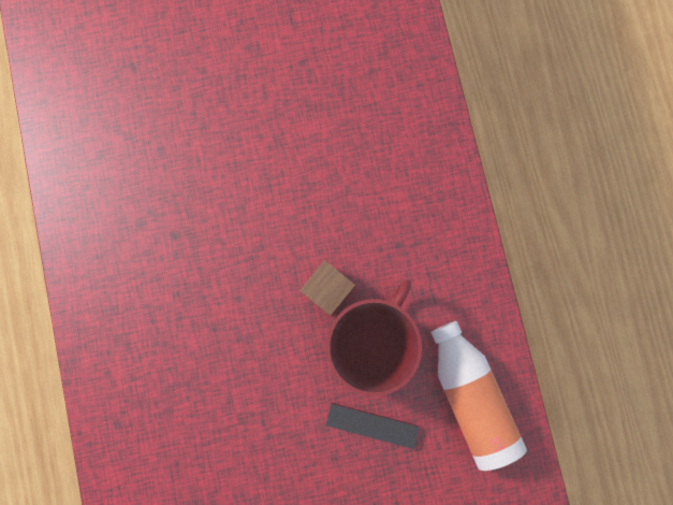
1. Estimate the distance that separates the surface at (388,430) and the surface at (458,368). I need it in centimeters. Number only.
10.7
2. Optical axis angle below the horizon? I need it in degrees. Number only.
83
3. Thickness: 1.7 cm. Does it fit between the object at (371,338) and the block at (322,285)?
nope
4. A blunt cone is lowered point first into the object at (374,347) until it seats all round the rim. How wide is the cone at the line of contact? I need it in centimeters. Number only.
8.5
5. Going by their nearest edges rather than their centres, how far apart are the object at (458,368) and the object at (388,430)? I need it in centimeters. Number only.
4.1
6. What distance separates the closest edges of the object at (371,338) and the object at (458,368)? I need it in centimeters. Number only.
2.3
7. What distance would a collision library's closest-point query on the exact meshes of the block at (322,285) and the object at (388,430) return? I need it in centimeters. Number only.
9.5
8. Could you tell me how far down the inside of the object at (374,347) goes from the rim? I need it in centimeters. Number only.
9.7
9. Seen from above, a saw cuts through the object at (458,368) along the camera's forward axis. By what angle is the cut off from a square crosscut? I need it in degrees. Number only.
67
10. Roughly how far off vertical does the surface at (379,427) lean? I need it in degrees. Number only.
90
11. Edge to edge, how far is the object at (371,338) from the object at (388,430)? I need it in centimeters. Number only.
3.1
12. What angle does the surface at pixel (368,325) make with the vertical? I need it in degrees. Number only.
90
